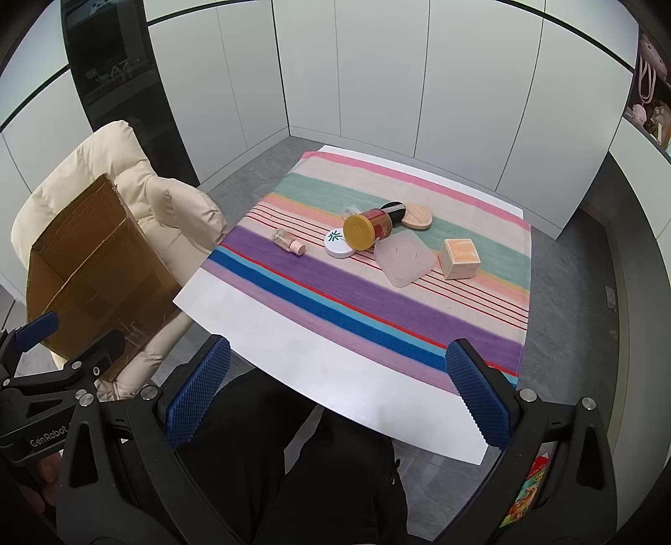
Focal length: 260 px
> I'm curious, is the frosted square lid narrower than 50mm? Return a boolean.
false
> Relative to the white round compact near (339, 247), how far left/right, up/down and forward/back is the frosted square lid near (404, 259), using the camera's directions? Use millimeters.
right: 102mm, down: 19mm, back: 27mm
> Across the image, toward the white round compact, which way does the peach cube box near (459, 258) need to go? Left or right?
left
